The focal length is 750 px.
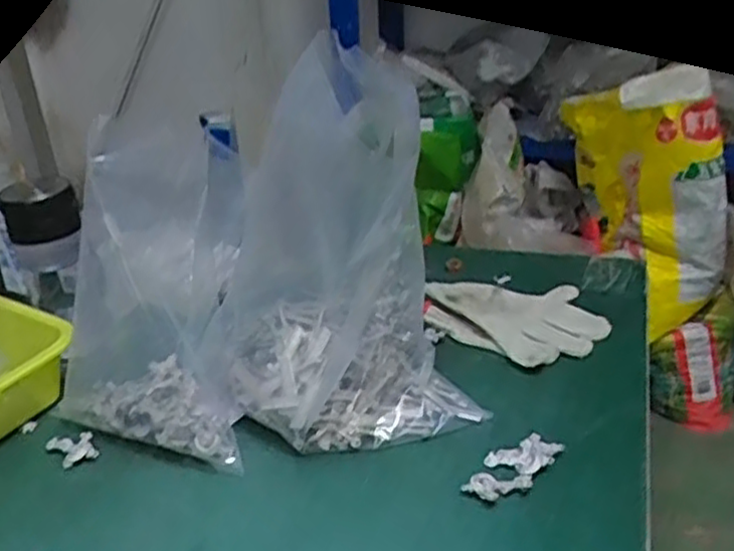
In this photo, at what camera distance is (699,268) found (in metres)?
1.825

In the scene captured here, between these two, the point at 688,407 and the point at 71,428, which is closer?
the point at 71,428

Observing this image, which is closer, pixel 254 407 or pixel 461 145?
pixel 254 407

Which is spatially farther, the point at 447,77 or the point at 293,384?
the point at 447,77

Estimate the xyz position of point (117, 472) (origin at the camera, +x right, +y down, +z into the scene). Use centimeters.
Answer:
(-20.9, 16.5, 62.5)

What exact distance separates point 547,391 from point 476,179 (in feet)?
4.202

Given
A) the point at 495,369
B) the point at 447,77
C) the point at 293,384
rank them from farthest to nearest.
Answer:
the point at 447,77 → the point at 495,369 → the point at 293,384

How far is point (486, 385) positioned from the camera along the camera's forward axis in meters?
0.692

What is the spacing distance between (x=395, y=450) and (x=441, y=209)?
1.439m

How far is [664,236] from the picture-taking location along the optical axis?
1.811 m

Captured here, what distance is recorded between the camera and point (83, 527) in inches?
22.39

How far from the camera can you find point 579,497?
572mm

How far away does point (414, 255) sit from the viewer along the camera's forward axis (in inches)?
25.20

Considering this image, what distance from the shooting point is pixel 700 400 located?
71.82 inches

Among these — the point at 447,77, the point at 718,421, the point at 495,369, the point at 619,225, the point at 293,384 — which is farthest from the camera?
the point at 447,77

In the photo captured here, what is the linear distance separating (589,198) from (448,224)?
42.6 centimetres

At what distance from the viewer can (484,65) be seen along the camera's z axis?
2.183 meters

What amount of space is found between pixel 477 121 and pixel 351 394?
5.059 feet

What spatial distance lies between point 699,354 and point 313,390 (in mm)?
1467

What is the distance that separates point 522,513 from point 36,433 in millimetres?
435

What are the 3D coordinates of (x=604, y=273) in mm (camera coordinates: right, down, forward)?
(286, -2, 898)

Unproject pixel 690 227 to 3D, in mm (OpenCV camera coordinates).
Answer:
(771, -114, 1781)

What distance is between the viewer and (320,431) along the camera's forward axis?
63.6 centimetres
